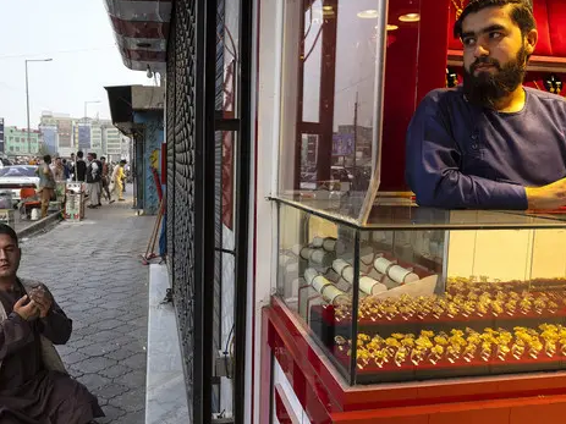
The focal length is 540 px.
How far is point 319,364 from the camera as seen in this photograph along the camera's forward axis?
4.14 ft

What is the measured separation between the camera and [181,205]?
12.9 feet

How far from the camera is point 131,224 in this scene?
13.1m

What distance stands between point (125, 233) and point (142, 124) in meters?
3.89

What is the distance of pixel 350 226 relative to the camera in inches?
41.8

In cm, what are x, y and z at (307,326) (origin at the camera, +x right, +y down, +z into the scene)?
(7, 32, 151)

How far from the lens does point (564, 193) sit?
1.45 meters

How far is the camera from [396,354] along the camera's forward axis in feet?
3.94

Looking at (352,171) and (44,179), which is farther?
(44,179)

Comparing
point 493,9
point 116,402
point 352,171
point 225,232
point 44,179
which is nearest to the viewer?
point 352,171

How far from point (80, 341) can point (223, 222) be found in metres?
2.65

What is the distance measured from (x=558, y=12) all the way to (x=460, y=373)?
218 cm

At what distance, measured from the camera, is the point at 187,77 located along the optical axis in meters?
3.03

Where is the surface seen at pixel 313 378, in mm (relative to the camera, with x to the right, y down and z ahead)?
(72, 392, 1265)

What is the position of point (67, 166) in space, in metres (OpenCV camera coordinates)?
(-11.18, -2.35, 27.88)

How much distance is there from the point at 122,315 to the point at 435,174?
4842 millimetres

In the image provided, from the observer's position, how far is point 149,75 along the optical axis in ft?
30.6

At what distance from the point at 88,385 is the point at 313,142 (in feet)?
10.3

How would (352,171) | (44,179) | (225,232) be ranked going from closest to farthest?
(352,171), (225,232), (44,179)

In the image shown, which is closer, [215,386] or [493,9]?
[493,9]

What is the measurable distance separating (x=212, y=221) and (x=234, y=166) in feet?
1.37

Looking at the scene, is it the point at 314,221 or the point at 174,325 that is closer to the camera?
the point at 314,221

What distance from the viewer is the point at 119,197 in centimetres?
2083
